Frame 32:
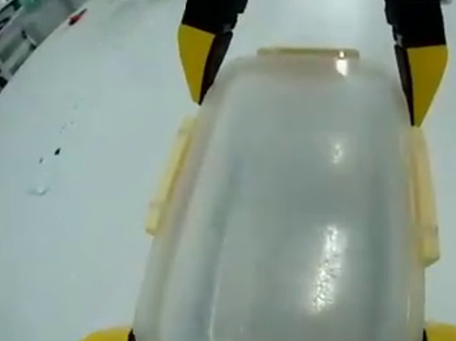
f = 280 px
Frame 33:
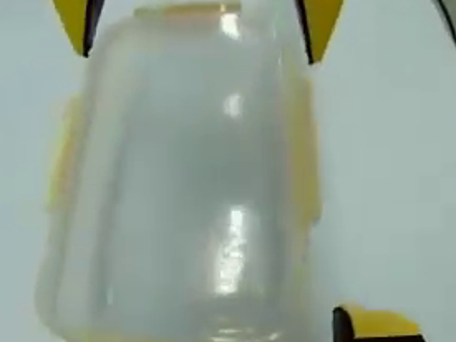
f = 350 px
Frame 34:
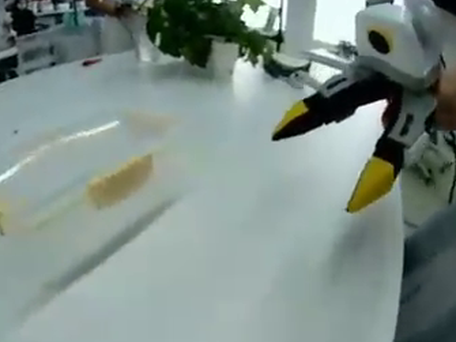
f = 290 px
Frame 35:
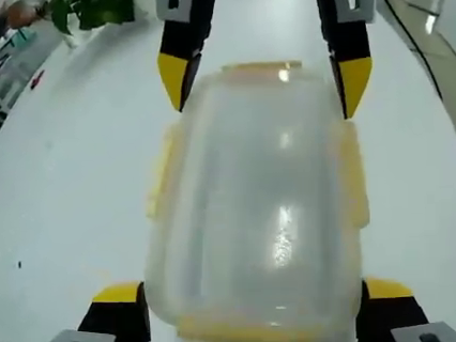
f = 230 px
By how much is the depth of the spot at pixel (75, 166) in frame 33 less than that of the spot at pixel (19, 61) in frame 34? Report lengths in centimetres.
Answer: 198.2 centimeters
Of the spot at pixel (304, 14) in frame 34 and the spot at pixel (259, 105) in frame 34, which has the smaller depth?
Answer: The spot at pixel (259, 105) in frame 34
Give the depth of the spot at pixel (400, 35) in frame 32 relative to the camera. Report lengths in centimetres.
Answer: 9.6 centimeters
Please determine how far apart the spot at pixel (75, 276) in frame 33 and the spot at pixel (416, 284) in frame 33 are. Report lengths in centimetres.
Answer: 21.2 centimeters
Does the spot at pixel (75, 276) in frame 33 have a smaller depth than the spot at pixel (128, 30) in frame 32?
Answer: Yes
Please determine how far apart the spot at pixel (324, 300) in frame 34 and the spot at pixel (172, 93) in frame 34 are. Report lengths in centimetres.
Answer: 54.7 centimeters
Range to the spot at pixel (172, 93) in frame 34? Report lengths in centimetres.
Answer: 63.7 centimeters
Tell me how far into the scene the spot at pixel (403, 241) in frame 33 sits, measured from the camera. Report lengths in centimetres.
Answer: 20.0 centimeters
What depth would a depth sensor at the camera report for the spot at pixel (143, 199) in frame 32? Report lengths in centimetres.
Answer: 21.4 centimeters
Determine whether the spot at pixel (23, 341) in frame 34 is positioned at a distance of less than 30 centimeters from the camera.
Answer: Yes
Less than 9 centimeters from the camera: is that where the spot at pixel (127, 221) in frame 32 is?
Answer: No
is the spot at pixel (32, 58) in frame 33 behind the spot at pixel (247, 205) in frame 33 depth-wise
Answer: Yes
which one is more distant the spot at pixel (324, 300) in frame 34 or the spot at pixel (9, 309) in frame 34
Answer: The spot at pixel (324, 300) in frame 34
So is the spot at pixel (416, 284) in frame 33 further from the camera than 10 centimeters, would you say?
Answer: Yes
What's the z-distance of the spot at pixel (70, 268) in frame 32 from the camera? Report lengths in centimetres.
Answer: 20.1 centimeters
